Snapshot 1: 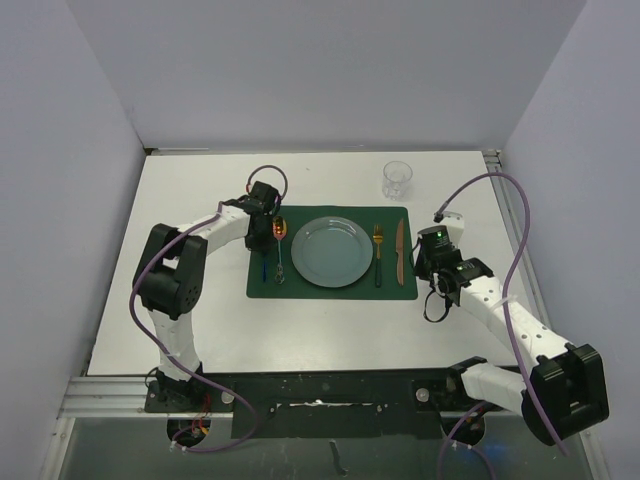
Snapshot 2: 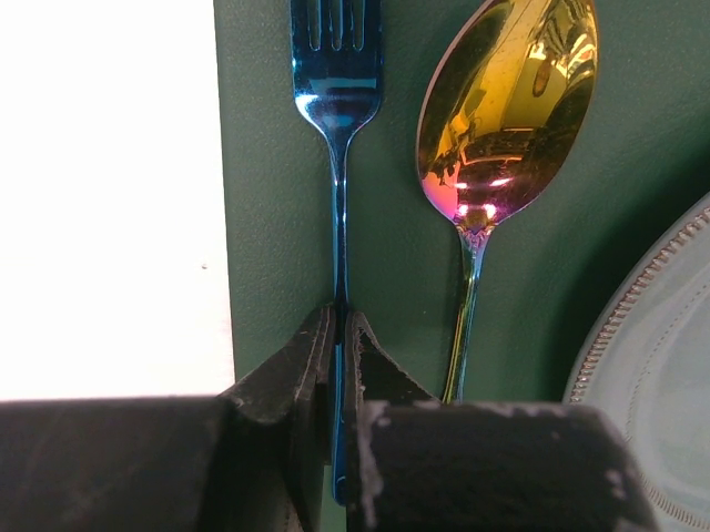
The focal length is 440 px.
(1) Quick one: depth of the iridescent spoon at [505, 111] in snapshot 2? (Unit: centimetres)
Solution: Approx. 10.0 centimeters.
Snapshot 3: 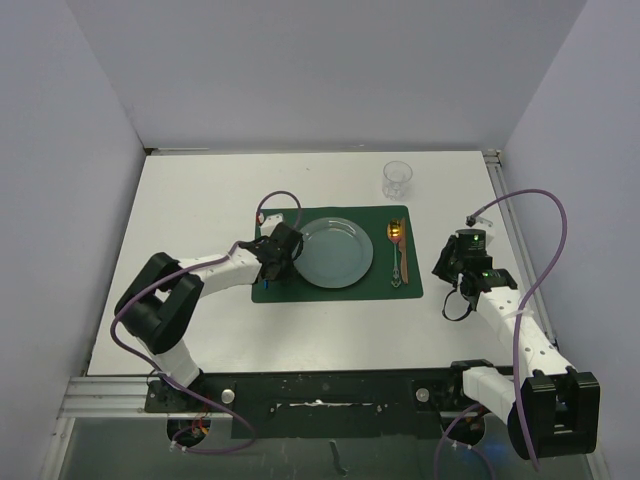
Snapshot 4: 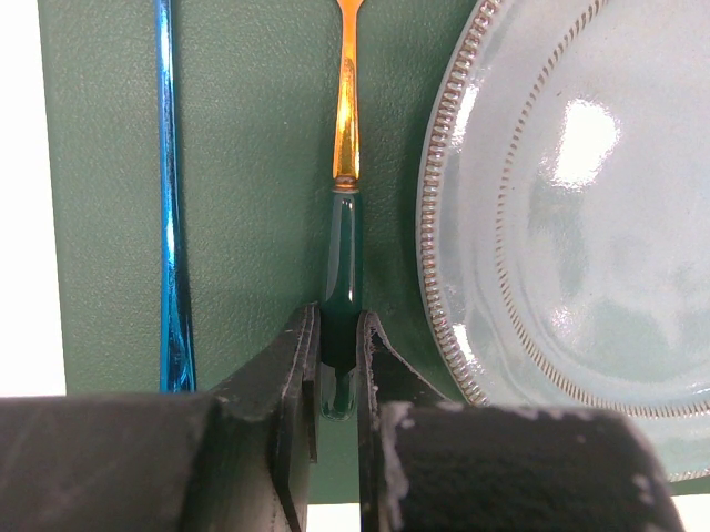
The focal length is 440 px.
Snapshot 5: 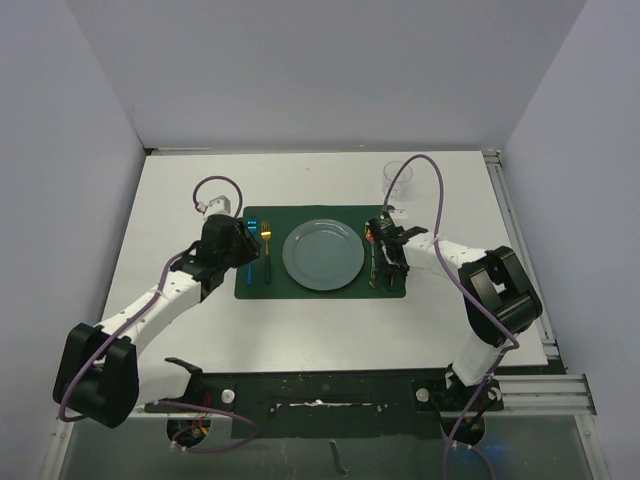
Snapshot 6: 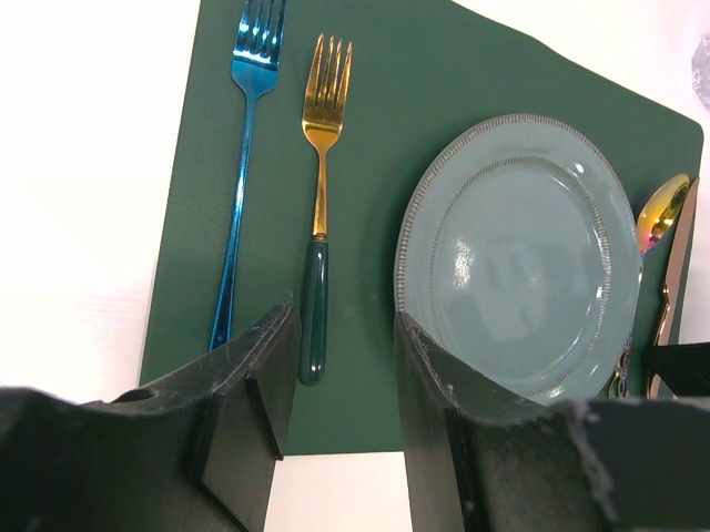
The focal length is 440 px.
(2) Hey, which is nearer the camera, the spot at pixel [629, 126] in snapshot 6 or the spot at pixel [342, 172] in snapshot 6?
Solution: The spot at pixel [342, 172] in snapshot 6.
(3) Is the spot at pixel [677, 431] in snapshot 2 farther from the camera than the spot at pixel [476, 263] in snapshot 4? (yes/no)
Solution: Yes.
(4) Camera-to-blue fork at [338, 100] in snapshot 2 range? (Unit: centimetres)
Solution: Approx. 11.4 centimeters.
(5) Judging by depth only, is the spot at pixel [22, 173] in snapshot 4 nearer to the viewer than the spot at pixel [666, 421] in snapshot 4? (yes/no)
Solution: Yes.
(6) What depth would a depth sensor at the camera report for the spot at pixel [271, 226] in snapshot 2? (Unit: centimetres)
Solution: Approx. 13.5 centimeters.
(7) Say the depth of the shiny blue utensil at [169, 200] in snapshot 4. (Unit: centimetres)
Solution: Approx. 13.1 centimeters.
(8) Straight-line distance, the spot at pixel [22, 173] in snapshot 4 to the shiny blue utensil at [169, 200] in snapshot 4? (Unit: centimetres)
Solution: Approx. 4.2 centimeters.
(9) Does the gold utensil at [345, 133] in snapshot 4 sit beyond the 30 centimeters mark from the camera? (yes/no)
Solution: No.
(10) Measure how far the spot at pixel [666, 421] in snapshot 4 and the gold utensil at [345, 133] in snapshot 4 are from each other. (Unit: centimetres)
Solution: Approx. 17.2 centimeters.
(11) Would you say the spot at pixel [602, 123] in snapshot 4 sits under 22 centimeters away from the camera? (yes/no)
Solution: Yes.
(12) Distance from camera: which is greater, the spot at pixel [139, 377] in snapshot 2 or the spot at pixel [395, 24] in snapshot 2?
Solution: The spot at pixel [139, 377] in snapshot 2.
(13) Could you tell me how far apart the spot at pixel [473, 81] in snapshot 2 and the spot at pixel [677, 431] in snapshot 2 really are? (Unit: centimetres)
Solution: Approx. 16.0 centimeters.
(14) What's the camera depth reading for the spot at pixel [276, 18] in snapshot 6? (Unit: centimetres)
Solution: Approx. 23.3 centimeters.
